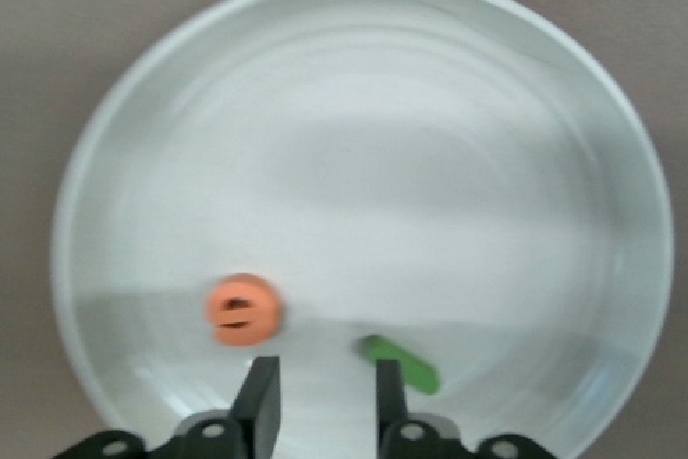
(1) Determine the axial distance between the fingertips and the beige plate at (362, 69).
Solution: ~22 mm
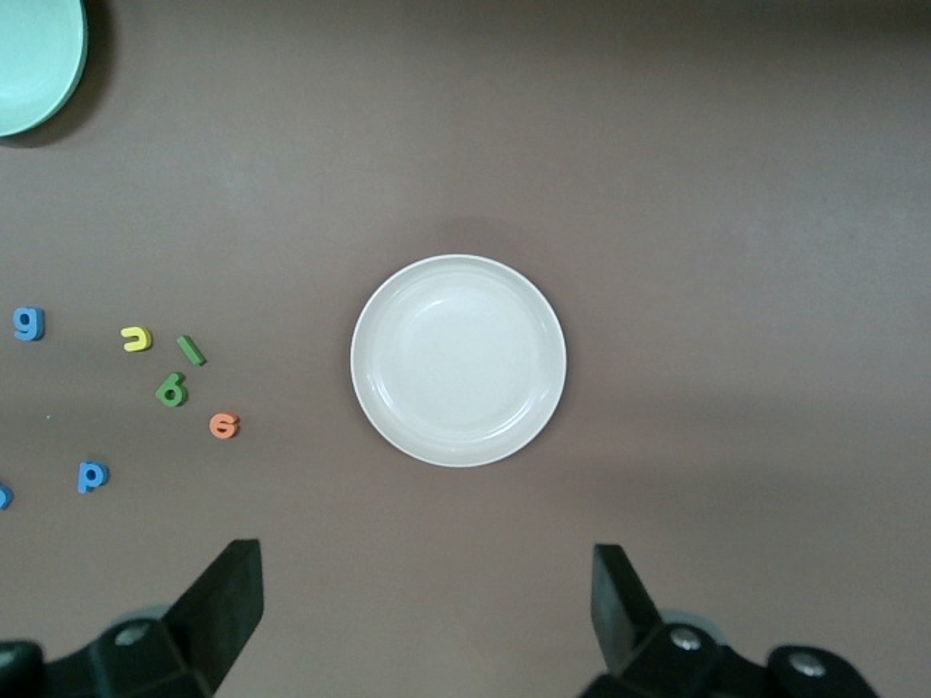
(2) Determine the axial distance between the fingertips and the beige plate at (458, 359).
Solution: ~377 mm
